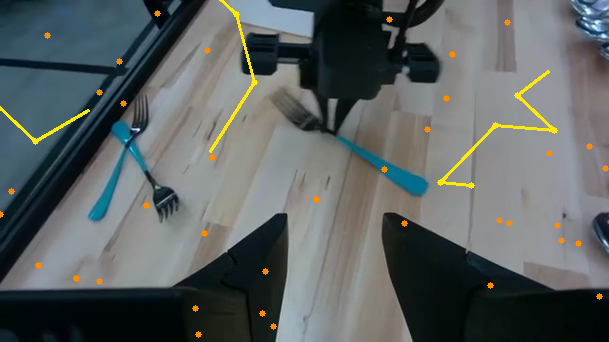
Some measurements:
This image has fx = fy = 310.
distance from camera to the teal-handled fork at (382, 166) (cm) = 32.4
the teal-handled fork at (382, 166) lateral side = right
